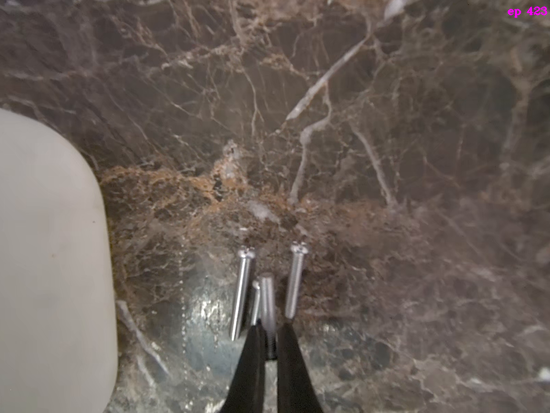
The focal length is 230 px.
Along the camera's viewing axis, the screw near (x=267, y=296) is 0.108 m out.
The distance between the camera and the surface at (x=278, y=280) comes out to 0.111 m.
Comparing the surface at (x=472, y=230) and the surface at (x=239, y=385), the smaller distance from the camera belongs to the surface at (x=239, y=385).
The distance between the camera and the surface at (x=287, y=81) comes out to 0.102 m.
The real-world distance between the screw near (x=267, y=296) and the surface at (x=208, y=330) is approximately 0.035 m.
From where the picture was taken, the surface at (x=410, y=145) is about 0.104 m away.
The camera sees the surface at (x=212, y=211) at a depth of 0.108 m.
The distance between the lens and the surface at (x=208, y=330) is 0.114 m.
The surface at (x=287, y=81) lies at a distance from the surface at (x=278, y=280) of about 0.084 m.
